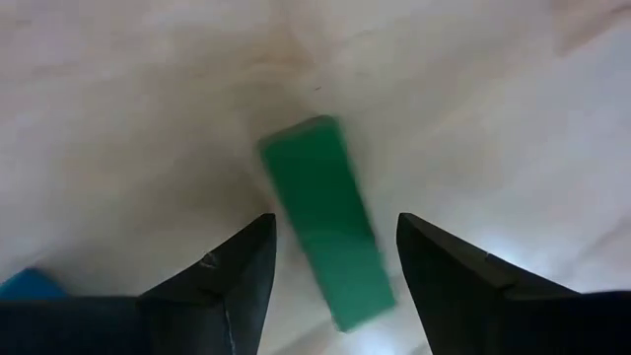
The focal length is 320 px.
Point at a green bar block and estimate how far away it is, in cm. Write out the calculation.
Location: (325, 218)
Edge pixels: (298, 238), (363, 208)
Apparent size = √((363 - 298)² + (238 - 208)²) = 72 px
Physical size ≈ 2.4 cm
Depth = focal length · physical size / apparent size = 320 · 2.4 / 72 = 10.7 cm
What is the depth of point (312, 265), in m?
0.111
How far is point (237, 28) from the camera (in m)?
0.091
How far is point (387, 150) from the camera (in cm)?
11.4
